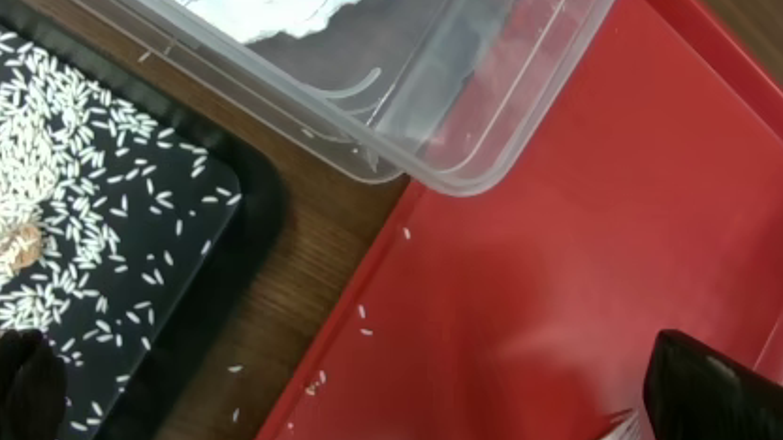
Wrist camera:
What's the fingertip-to-target distance if the target is the black tray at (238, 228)?
(A) 17.9 cm (B) 11.4 cm (C) 7.2 cm (D) 4.6 cm
Answer: A
